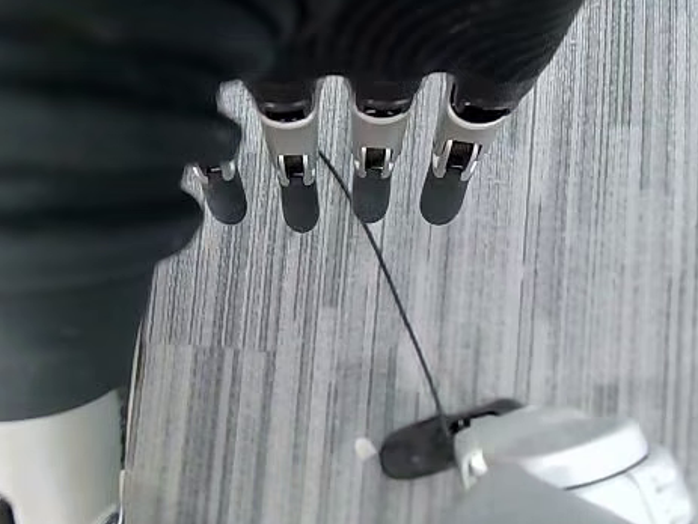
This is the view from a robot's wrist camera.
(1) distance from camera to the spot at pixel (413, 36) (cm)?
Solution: 7.7 cm, roughly.
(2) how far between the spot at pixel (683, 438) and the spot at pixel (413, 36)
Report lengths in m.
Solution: Somewhere around 0.663 m.
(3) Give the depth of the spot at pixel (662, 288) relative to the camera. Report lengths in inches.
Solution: The camera is 24.1 in from the spot at pixel (662, 288).
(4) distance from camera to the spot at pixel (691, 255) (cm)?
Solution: 61.8 cm, roughly.
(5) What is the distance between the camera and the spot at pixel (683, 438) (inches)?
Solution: Around 22.8 in.
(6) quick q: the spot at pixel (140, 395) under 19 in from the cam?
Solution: No
